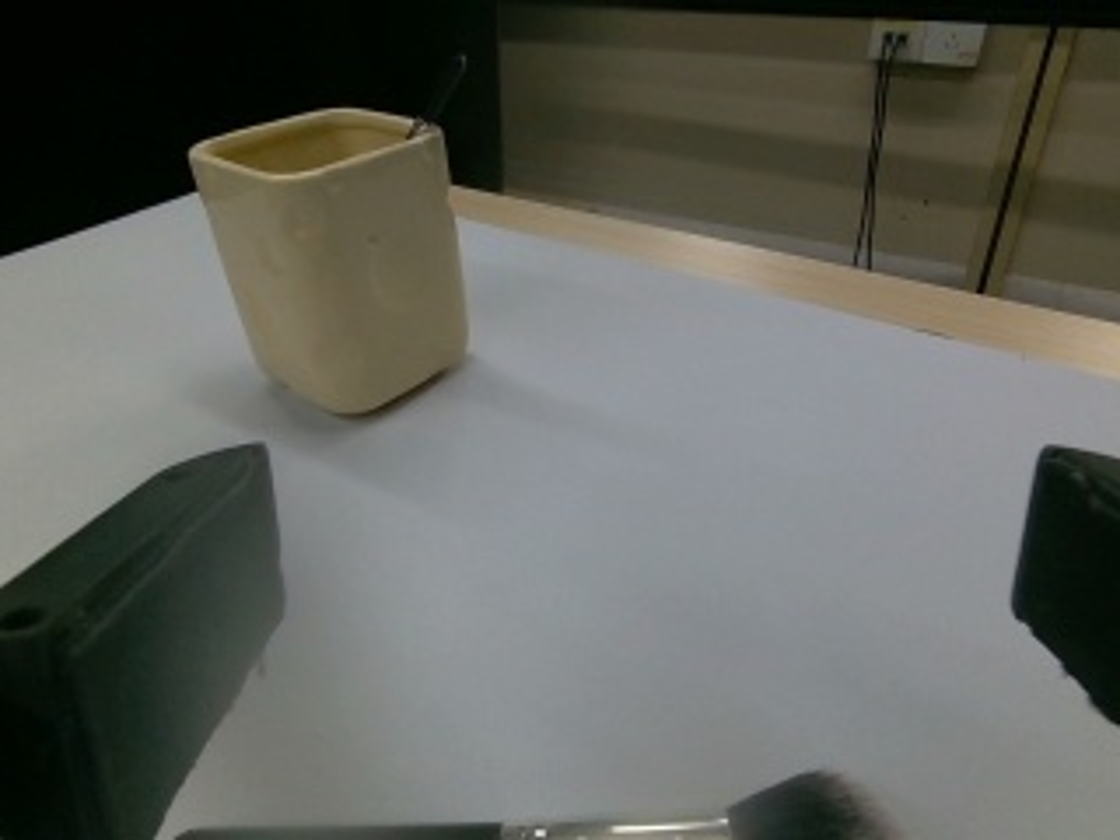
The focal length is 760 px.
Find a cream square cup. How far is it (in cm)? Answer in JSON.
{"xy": [323, 190], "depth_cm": 27.0}
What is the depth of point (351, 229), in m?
0.283
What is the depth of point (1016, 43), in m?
1.164
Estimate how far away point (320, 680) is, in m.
0.221
